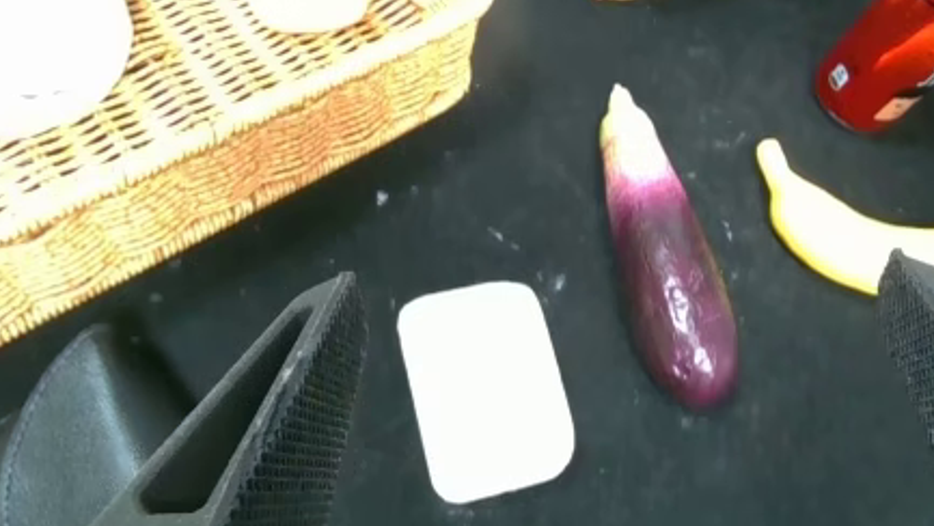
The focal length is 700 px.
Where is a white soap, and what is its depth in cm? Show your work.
Pixel: (486, 391)
Edges: (461, 288), (511, 491)
Size in the image = √((511 - 461)² + (491 - 288)²) = 209 px
True size ≈ 8.6 cm
Depth = focal length · true size / size in the image = 700 · 8.6 / 209 = 28.8 cm
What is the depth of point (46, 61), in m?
0.267
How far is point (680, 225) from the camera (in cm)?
31.9
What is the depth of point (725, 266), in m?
0.359
